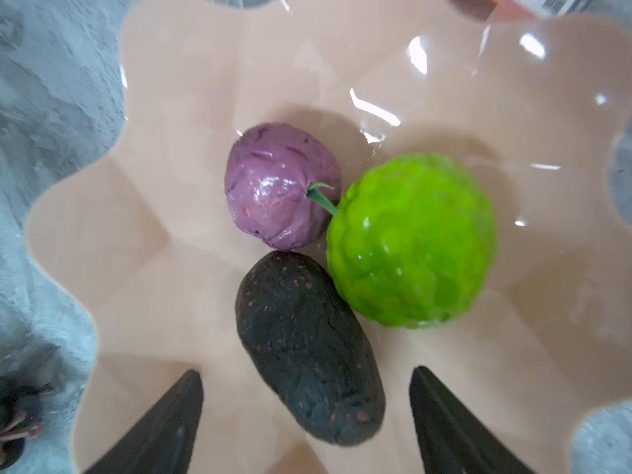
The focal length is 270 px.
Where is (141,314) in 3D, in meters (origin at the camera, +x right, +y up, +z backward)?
(-0.090, -0.037, -0.133)

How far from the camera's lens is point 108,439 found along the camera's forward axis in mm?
113

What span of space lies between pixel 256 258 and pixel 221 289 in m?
0.026

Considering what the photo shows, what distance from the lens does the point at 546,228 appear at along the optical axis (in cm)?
12.1

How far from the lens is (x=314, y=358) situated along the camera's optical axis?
0.111m

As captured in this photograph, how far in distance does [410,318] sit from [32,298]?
0.251 meters

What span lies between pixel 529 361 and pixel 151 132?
0.661 feet

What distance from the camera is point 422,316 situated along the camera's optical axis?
0.321 ft

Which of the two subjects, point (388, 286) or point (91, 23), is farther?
point (91, 23)

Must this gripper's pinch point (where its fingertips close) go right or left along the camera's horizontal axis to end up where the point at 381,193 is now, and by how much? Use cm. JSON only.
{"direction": "right", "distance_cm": 2.9}

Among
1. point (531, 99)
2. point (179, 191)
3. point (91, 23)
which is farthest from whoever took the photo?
point (91, 23)

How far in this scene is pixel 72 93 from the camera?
6.96 inches

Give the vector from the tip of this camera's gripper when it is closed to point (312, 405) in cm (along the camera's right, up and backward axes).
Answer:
(0.4, -1.7, -1.7)

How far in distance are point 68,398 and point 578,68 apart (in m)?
0.323

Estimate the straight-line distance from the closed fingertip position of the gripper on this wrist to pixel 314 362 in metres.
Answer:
0.017

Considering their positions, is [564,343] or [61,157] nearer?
[564,343]

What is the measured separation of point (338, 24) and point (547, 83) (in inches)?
3.40

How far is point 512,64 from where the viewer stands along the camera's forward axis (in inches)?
4.29

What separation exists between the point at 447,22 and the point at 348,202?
3.14 inches

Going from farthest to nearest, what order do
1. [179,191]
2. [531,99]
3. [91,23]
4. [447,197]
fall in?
1. [91,23]
2. [179,191]
3. [531,99]
4. [447,197]

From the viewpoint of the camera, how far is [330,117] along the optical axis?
14.2 cm

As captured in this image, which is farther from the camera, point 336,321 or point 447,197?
point 336,321

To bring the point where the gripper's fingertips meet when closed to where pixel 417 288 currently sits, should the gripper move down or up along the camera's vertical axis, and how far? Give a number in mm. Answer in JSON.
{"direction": "up", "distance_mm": 32}

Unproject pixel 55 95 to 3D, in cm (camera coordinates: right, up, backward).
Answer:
(-18.5, 9.4, -17.8)

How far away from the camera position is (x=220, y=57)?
4.70 inches

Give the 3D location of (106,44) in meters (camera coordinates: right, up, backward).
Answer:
(-0.146, 0.126, -0.175)

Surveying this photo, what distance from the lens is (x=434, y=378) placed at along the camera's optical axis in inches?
3.40
